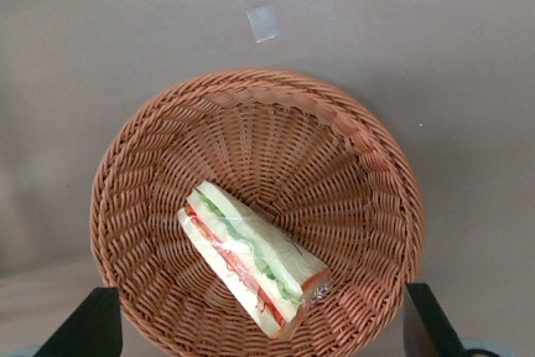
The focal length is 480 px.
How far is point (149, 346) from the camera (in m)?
0.511
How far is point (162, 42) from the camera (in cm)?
45.6
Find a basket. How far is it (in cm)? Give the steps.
Pixel: (275, 136)
Endpoints: (91, 224), (422, 224)
Size in pixels = 422 − 91 = 331 px
True size ≈ 29.5 cm
Depth = focal length × true size ÷ size in pixels = 480 × 29.5 ÷ 331 = 42.8 cm
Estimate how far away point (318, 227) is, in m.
0.465
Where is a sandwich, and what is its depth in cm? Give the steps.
Pixel: (273, 275)
Endpoints: (225, 284), (272, 224)
Size in pixels = √((272 − 225)² + (284 − 224)²) = 76 px
True size ≈ 6.5 cm
Depth = focal length × true size ÷ size in pixels = 480 × 6.5 ÷ 76 = 41.1 cm
